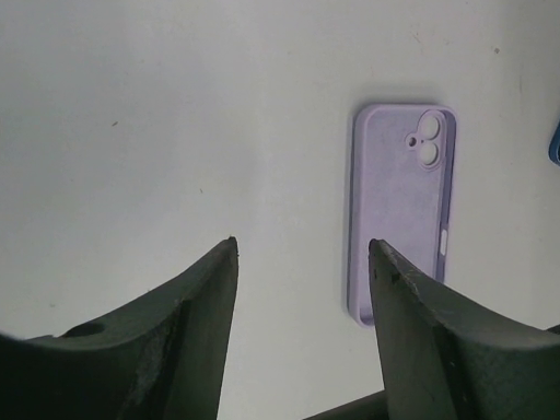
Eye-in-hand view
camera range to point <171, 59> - 8.5 inches
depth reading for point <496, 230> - 12.8 inches
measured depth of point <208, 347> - 4.3 inches
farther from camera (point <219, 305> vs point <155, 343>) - point <219, 305>
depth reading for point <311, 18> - 9.2 inches
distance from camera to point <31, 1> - 7.5 inches
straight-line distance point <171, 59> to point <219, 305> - 5.7 inches
